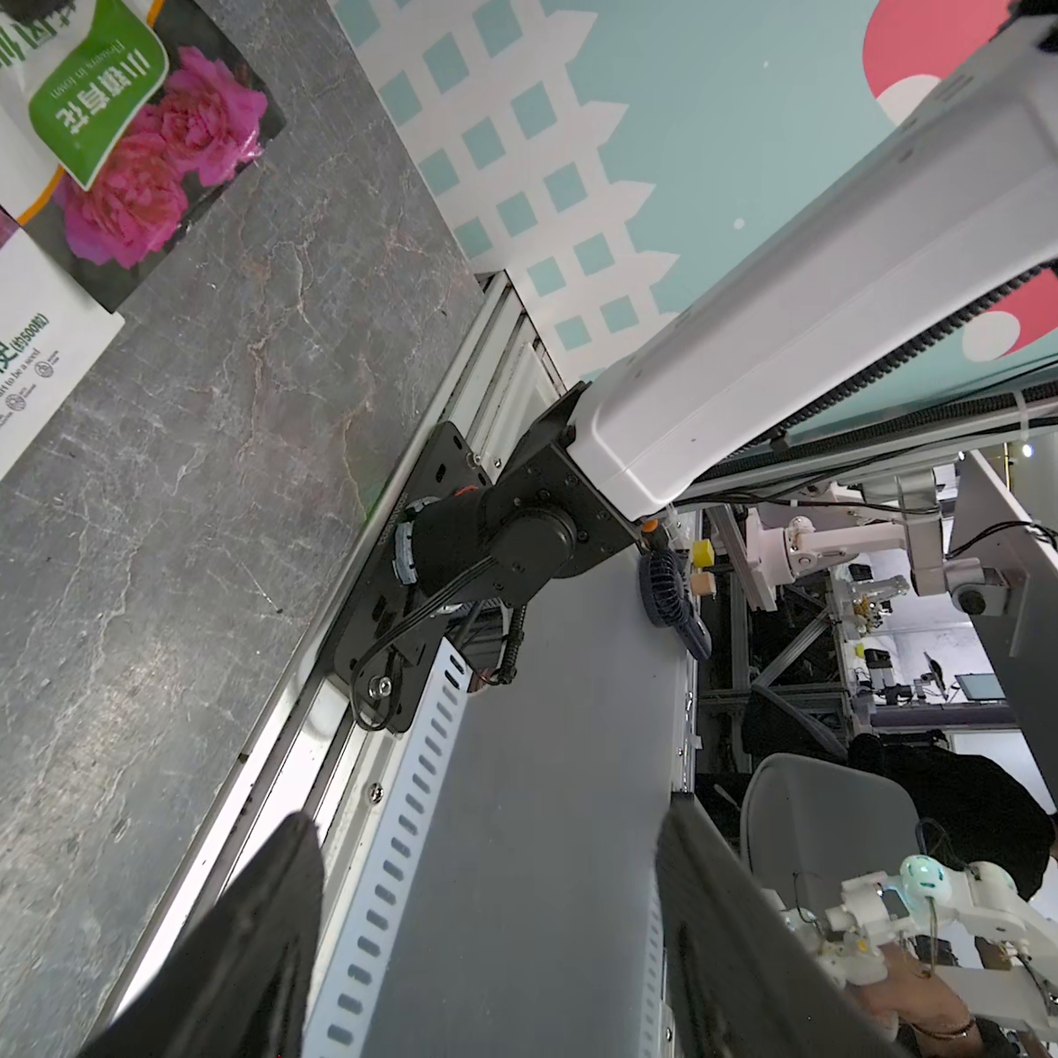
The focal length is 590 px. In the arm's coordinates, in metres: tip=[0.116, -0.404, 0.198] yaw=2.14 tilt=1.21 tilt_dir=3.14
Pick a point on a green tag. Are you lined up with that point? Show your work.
Green tag: pixel (87, 100)
Spot straight below the gripper: (13, 833)
Offset right in the image: about -0.056 m, ignoring height (the point only appears right of the landing spot because of the viewpoint)
Offset up in the image: about 0.257 m
Image right, in the arm's axes = (cos(yaw), sin(yaw)) = (cos(2.14), sin(2.14)) = (-0.539, 0.842)
Image up, in the arm's axes = (-sin(yaw), cos(yaw)) = (-0.842, -0.539)
Move = offset right * image right + offset up * image up = -0.056 * (-0.539, 0.842) + 0.257 * (-0.842, -0.539) = (-0.186, -0.186) m
Target = tip + move = (0.116, -0.404) + (-0.186, -0.186) = (-0.070, -0.590) m
Distance to move = sqrt((-0.186)^2 + (-0.186)^2) = 0.263 m
Lined up (within 0.02 m)? 0.263 >= 0.02, so no
